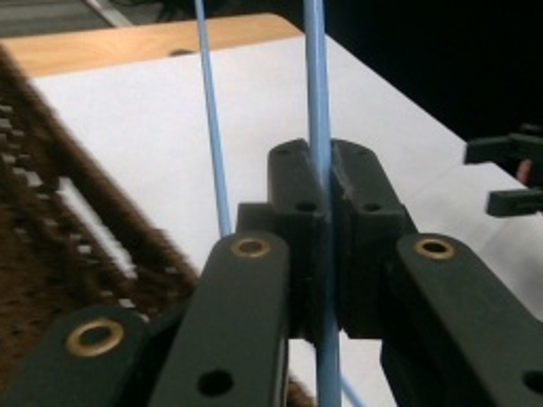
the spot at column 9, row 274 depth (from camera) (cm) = 29
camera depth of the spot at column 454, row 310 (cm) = 6
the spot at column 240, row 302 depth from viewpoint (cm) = 6
